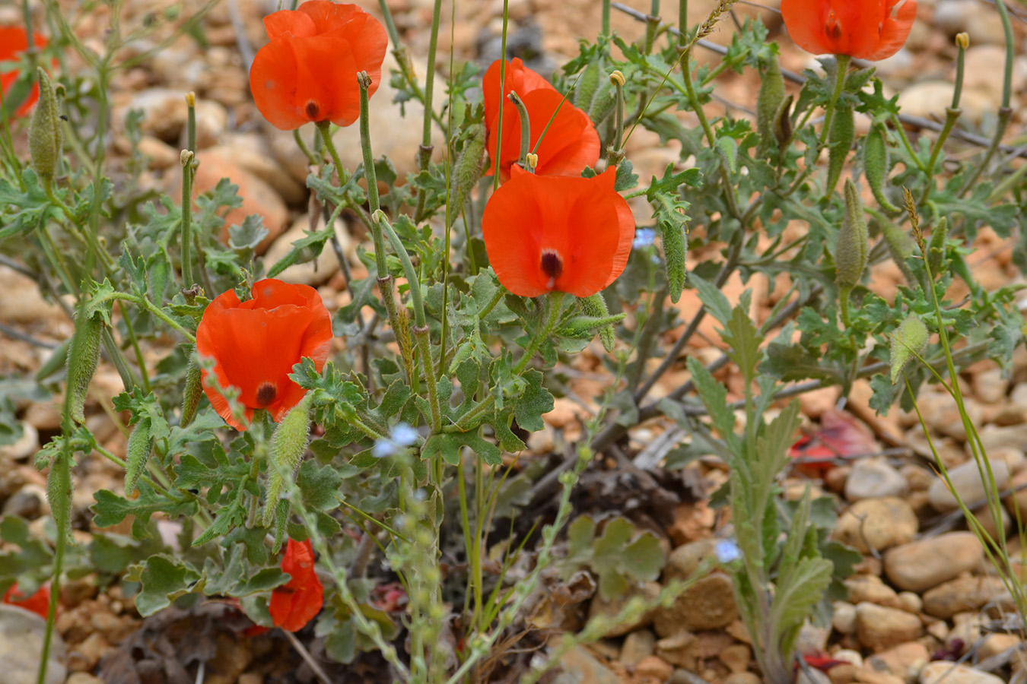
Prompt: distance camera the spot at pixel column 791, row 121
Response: The spot at pixel column 791, row 121 lies at roughly 53.1 centimetres from the camera.

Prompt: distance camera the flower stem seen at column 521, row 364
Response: The flower stem seen at column 521, row 364 lies at roughly 43.1 centimetres from the camera.

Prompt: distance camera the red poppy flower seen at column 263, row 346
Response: The red poppy flower seen at column 263, row 346 lies at roughly 42.6 centimetres from the camera.

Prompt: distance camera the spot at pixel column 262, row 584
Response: The spot at pixel column 262, row 584 lies at roughly 50.9 centimetres from the camera.

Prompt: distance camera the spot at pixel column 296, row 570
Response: The spot at pixel column 296, row 570 lies at roughly 51.7 centimetres from the camera.

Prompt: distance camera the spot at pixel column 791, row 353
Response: The spot at pixel column 791, row 353 lies at roughly 55.5 centimetres from the camera.

